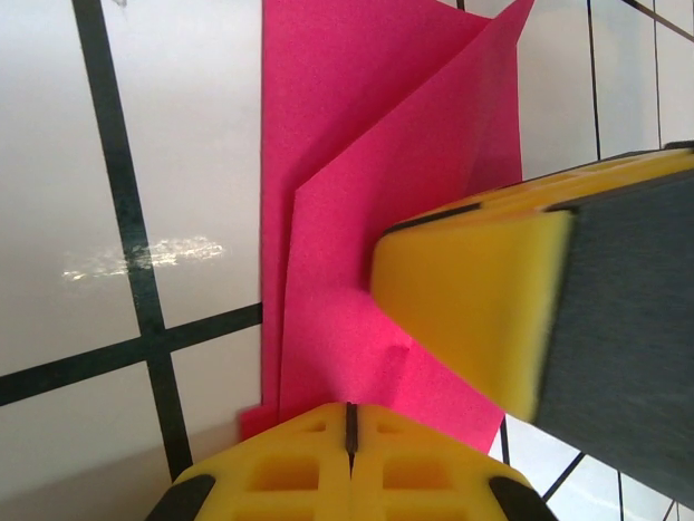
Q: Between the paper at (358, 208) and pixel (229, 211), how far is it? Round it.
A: Around 3 cm.
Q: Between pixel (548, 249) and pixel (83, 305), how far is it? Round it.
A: Around 7 cm.
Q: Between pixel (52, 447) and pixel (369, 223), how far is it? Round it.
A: Around 7 cm.
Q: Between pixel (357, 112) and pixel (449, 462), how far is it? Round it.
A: Around 7 cm.
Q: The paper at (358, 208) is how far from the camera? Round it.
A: 10 cm from the camera.
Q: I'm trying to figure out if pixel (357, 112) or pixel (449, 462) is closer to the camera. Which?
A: It looks like pixel (449, 462) is nearer.
